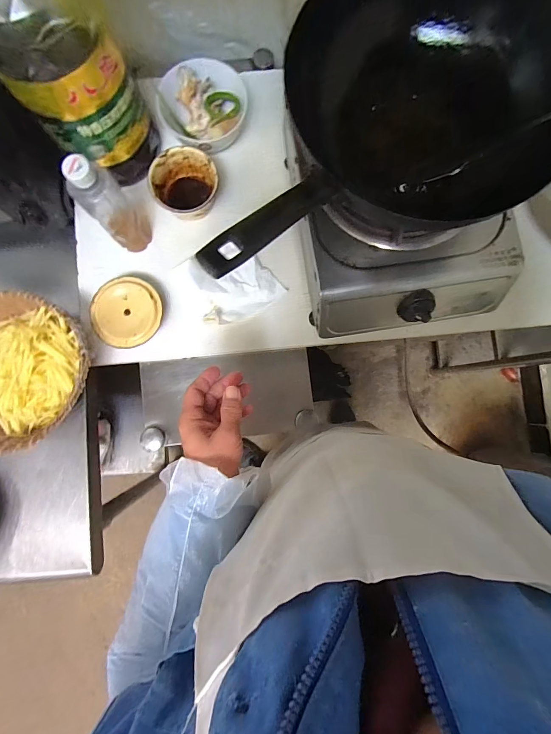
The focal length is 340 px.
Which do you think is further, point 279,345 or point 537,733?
point 279,345

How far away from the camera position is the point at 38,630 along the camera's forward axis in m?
1.366

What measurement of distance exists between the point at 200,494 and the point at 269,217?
0.878 ft

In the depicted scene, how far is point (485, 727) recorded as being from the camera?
128 mm

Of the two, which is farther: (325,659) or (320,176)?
(320,176)

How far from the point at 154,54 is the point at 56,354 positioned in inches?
21.58

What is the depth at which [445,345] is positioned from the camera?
4.411ft

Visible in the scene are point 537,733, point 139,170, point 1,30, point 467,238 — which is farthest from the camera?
point 139,170

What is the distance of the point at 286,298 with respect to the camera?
57.2 centimetres

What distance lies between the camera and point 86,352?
0.495 metres

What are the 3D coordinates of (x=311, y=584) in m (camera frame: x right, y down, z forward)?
(0.020, 0.117, 0.182)

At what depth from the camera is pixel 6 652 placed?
1323 mm

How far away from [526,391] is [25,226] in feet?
5.552

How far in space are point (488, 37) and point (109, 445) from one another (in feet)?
4.180

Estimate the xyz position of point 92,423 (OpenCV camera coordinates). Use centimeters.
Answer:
(-31.9, 9.8, 58.8)

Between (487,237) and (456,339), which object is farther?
(456,339)

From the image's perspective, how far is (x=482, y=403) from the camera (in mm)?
1439

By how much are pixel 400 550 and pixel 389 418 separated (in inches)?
50.96

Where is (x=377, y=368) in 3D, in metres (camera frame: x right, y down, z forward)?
(0.429, 0.006, 1.428)

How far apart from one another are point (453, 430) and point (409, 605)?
1.427 metres

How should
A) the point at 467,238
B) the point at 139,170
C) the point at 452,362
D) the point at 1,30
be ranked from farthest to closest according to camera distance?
1. the point at 452,362
2. the point at 139,170
3. the point at 467,238
4. the point at 1,30

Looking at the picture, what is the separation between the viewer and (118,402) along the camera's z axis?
1.211 metres

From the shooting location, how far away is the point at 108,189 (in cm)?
43.8
